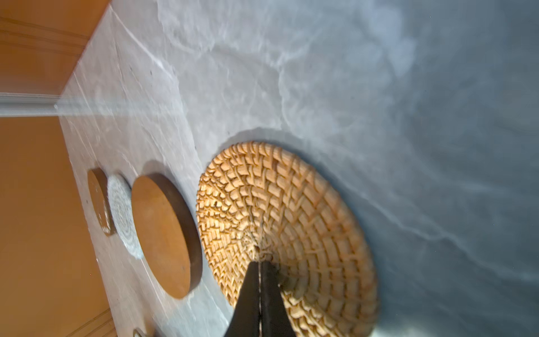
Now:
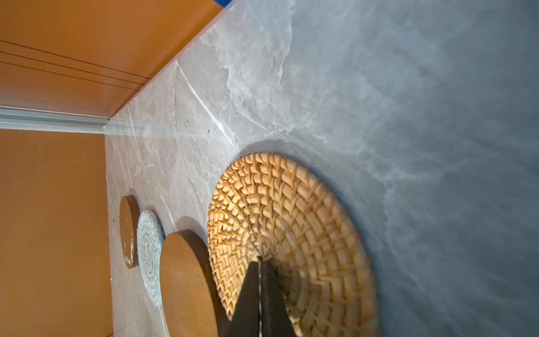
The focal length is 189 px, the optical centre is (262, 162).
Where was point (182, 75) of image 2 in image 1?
[118, 20]
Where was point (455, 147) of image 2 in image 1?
[314, 20]
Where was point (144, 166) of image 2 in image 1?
[103, 132]
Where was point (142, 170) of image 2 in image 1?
[102, 137]
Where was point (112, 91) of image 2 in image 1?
[53, 60]
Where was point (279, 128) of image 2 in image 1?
[204, 47]
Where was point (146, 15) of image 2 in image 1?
out of view
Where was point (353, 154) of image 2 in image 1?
[256, 51]
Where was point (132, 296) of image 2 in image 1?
[118, 264]
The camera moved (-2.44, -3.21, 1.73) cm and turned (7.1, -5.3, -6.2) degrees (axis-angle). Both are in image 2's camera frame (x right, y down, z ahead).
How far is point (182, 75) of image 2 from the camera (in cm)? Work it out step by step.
Same point in image 1: (118, 20)
Lens distortion: small, but non-square pixels can throw off triangulation
Estimated depth ~ 17.2 cm
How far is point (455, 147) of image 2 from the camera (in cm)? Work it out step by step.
Same point in image 1: (314, 20)
Lens distortion: small, but non-square pixels can throw off triangulation
Estimated depth ~ 5.2 cm
